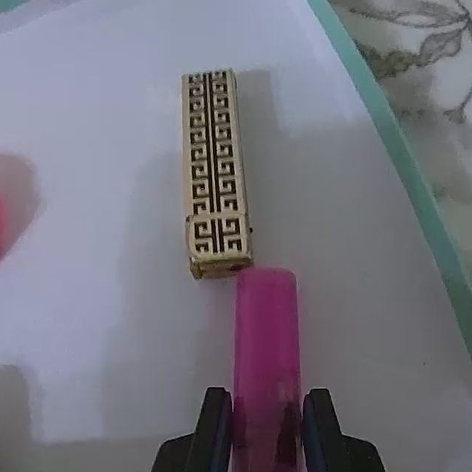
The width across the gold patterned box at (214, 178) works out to 2.0 cm.
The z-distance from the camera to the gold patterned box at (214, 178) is 15.0 cm.
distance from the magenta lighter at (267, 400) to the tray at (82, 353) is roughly 7.3 cm
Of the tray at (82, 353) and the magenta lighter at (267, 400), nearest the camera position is the magenta lighter.
